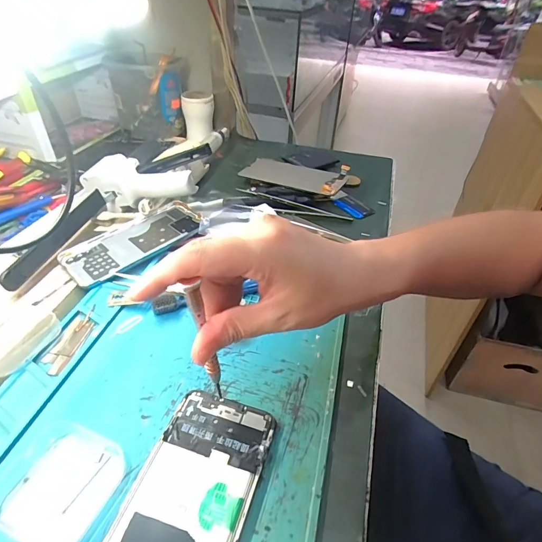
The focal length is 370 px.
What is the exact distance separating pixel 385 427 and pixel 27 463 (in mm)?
455

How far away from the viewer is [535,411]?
3.545ft

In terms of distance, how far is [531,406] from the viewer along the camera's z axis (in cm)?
107.9

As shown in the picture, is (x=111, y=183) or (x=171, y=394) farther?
(x=111, y=183)

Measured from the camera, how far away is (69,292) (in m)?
0.360

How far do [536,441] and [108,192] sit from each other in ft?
4.253

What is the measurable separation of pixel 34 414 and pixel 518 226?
1.370 ft

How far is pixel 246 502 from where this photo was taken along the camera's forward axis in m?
0.223

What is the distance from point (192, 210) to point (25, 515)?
13.12 inches

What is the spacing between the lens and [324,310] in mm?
226

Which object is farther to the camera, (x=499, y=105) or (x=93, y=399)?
(x=499, y=105)

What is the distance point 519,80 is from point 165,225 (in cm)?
104.7

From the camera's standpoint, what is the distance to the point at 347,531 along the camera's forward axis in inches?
8.62

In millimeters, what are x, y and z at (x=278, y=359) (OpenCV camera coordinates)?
(7, 75, 312)

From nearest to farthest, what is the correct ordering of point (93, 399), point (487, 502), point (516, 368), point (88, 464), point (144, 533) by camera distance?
point (144, 533)
point (88, 464)
point (93, 399)
point (487, 502)
point (516, 368)

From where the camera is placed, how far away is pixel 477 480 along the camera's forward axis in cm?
45.1

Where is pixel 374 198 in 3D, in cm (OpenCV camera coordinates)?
(14.8, -10.4, 52.1)

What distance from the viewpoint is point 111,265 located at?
0.387 metres

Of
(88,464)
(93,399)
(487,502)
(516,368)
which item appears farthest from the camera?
(516,368)

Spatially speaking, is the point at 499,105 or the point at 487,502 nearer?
the point at 487,502

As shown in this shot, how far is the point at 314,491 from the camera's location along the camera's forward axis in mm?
233

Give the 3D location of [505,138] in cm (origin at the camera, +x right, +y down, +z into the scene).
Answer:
(68.0, -38.3, 106.0)

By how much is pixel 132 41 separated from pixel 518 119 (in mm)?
1010
